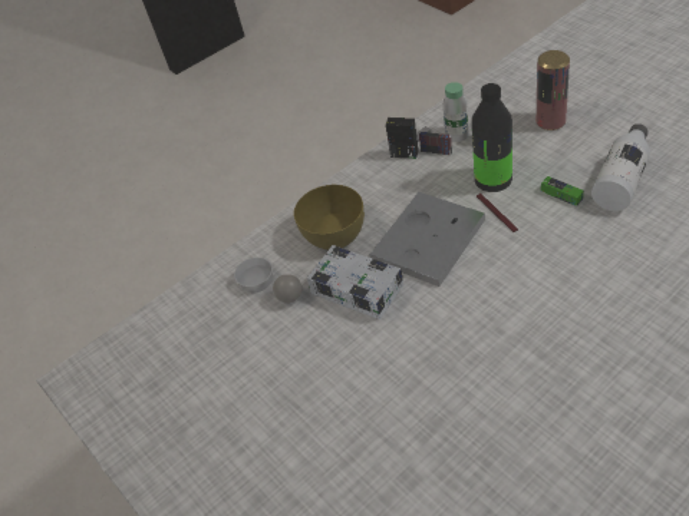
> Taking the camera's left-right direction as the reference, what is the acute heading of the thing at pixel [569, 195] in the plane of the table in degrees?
about 41 degrees
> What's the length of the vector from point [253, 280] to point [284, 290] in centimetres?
about 9 cm
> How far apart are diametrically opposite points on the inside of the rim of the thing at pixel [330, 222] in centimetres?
about 11 cm
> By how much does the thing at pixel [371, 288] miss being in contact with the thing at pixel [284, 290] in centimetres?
about 1 cm
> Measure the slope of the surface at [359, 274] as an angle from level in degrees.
about 0 degrees
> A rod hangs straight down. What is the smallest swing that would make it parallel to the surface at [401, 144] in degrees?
about 0 degrees
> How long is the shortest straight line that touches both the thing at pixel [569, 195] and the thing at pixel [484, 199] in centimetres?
about 8 cm
